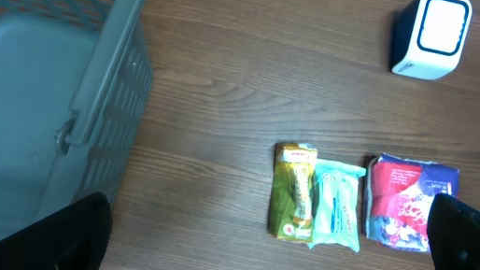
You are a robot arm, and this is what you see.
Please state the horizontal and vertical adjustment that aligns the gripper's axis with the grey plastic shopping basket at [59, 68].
left by 11.4 in; down by 2.8 in
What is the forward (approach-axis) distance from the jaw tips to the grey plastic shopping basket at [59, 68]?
13.0 in
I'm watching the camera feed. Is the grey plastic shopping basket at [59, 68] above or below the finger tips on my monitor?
above
